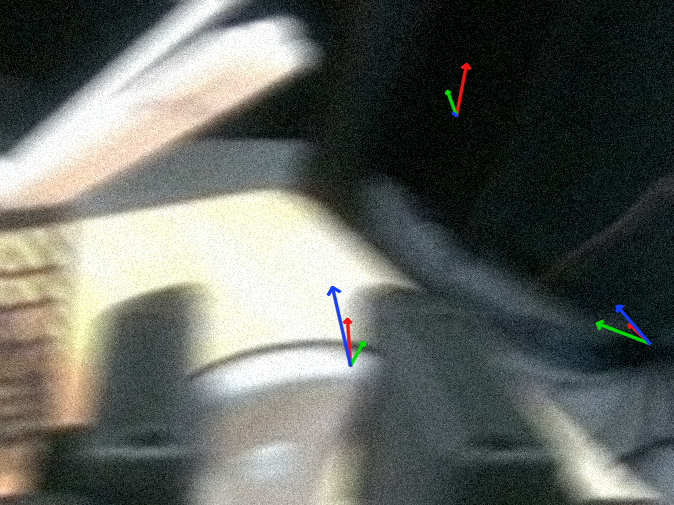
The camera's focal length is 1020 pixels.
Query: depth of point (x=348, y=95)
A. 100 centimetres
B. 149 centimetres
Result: B
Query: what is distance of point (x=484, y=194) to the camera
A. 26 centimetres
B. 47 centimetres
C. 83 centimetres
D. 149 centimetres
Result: D
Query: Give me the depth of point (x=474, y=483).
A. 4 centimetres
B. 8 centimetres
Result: B
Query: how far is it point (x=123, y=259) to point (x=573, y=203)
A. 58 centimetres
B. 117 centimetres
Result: B
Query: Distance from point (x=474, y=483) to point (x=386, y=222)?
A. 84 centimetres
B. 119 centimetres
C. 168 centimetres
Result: C
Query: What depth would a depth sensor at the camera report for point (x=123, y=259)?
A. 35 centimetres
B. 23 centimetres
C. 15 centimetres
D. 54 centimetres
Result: D
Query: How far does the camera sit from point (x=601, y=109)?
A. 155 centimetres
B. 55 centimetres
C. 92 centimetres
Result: A
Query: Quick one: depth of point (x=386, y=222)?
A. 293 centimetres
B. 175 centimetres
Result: B
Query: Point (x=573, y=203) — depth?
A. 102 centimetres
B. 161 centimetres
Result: B
